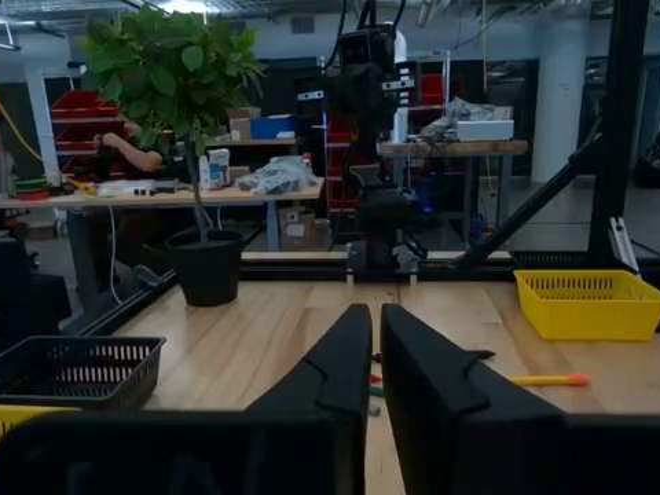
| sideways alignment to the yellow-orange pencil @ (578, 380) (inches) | 9.0 right |
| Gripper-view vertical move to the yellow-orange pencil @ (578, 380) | down |
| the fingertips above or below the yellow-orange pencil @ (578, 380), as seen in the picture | above |
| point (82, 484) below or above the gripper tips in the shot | below |
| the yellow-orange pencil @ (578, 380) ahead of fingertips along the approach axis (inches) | 11.1 |
